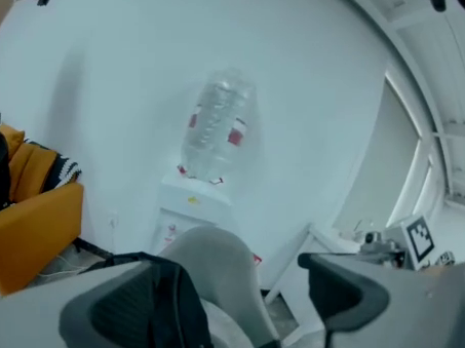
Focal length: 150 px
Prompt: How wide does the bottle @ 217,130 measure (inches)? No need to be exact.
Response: Something like 9 inches.

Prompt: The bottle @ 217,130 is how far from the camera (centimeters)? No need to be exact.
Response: Estimated at 58 centimeters.

